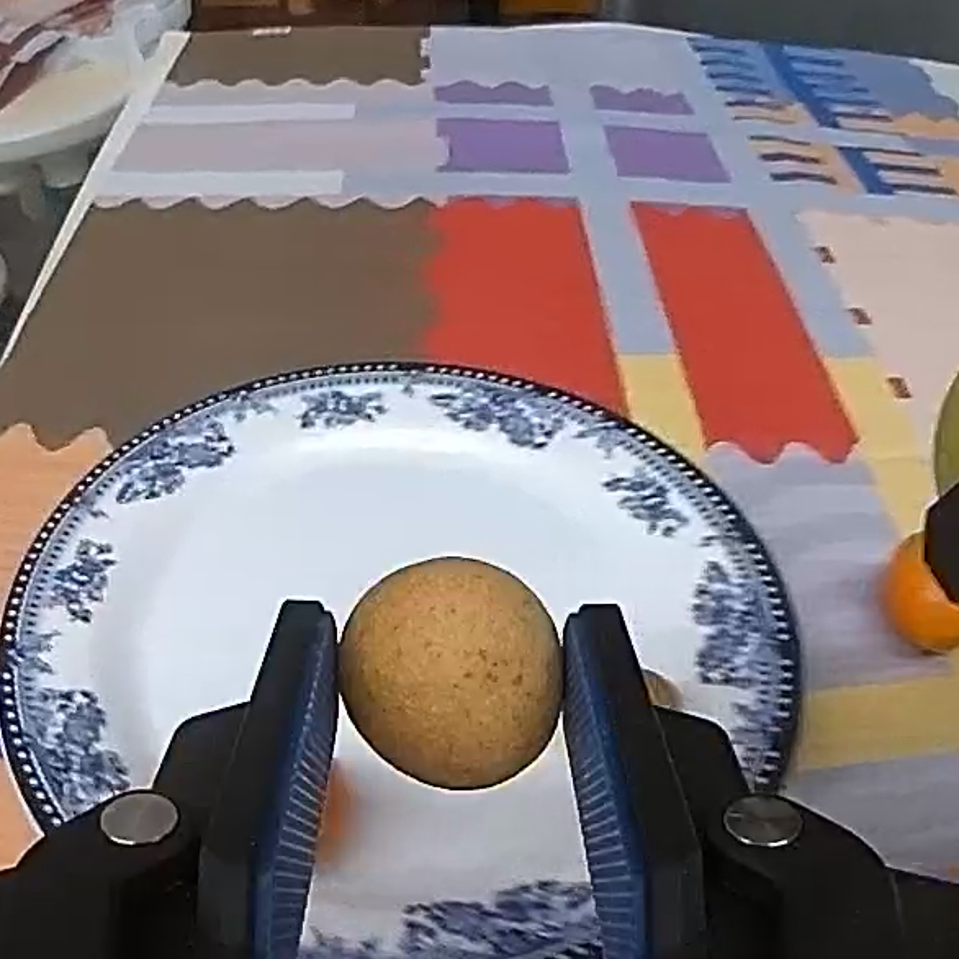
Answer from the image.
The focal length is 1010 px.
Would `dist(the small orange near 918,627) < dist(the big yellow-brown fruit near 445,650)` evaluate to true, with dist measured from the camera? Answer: no
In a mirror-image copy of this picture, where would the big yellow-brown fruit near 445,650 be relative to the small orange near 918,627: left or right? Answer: right
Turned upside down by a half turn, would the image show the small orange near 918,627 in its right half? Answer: no
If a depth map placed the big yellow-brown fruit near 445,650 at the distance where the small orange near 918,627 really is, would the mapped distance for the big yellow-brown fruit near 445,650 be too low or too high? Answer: too high
